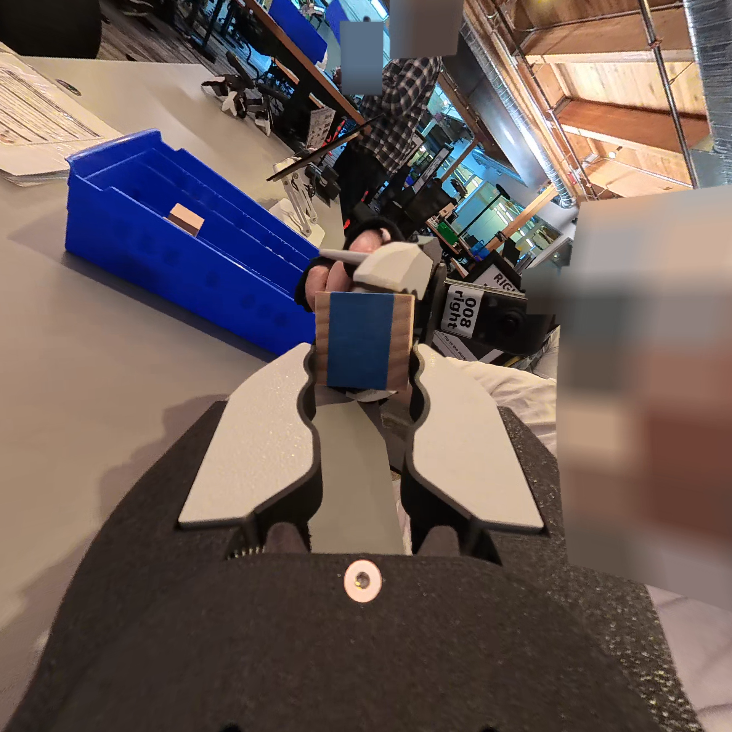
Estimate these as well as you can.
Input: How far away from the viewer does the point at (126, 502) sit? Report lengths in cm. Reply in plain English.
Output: The distance from the camera to the point at (126, 502) is 6.4 centimeters.
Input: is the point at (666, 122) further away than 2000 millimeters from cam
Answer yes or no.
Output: Yes.
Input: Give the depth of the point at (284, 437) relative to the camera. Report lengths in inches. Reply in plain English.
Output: The point at (284, 437) has a depth from the camera of 3.2 inches.
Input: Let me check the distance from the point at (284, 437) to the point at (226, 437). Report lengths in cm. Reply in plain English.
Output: From the point at (284, 437) to the point at (226, 437) it is 1.5 centimeters.
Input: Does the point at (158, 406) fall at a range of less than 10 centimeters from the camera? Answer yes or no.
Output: No.
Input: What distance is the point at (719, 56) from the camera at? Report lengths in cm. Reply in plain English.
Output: In this image, the depth of the point at (719, 56) is roughly 188.5 centimeters.
